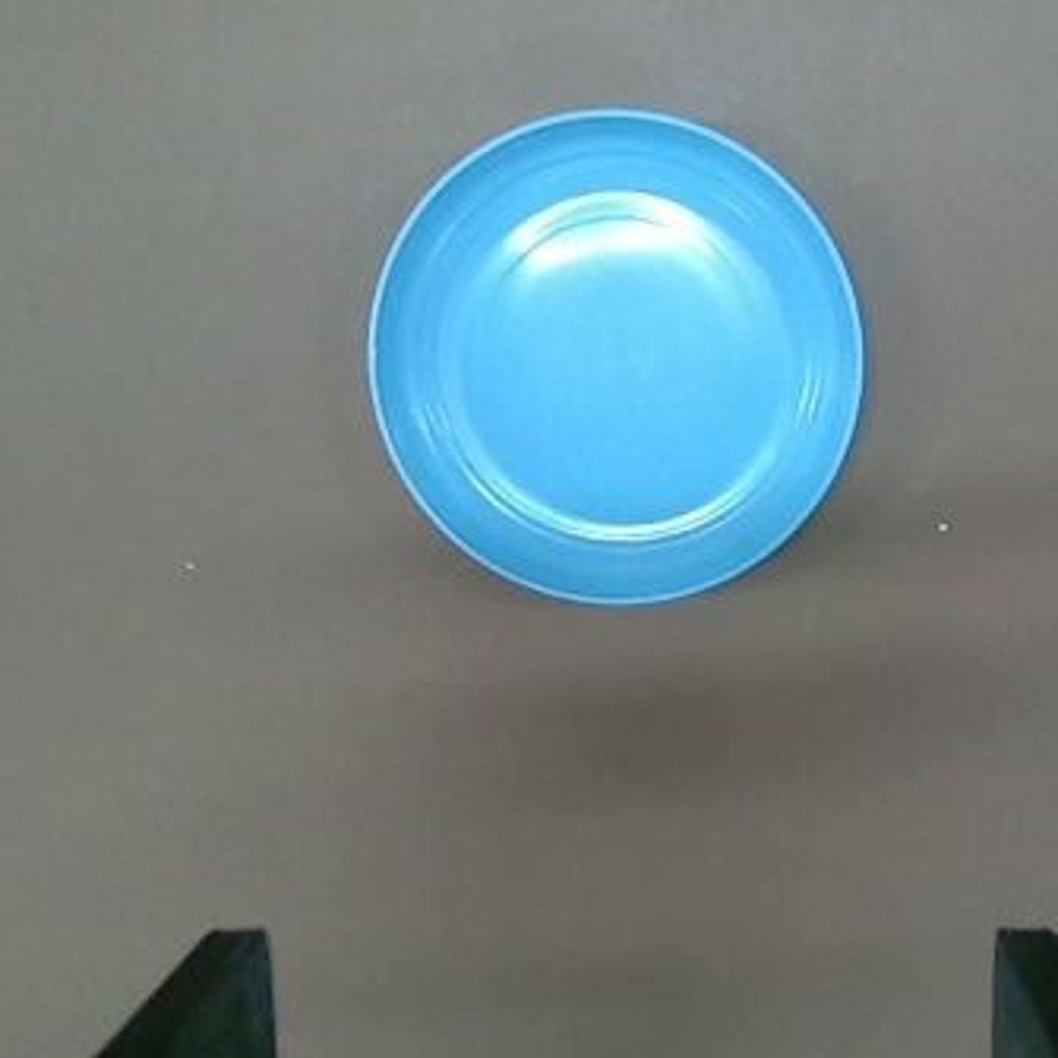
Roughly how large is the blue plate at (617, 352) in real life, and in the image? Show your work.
Real size ≈ 19.7 cm
Edge pixels: (367, 356), (860, 356)
Apparent size = 860 - 367 = 493 px
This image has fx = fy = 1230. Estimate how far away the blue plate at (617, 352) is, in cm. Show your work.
Depth = focal length · real size / apparent size = 1230 · 19.7 / 493 = 49.2 cm
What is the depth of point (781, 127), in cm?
49.5
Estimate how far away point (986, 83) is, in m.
0.491
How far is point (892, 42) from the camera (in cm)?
48.9
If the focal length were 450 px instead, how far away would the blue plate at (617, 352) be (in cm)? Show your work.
Depth = focal length · real size / apparent size = 450 · 19.7 / 493 = 18.0 cm
